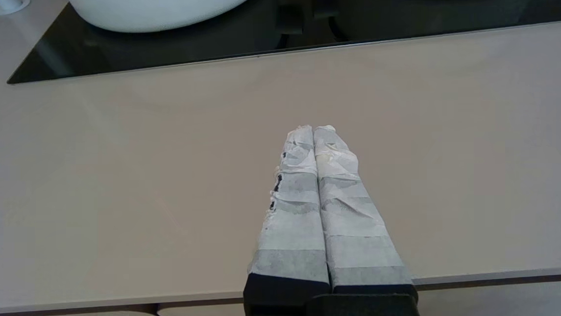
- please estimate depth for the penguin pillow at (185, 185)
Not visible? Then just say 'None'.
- None
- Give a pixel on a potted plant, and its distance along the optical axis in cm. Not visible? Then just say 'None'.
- None
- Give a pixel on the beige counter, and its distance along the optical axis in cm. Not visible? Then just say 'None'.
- (119, 172), 29.8 cm
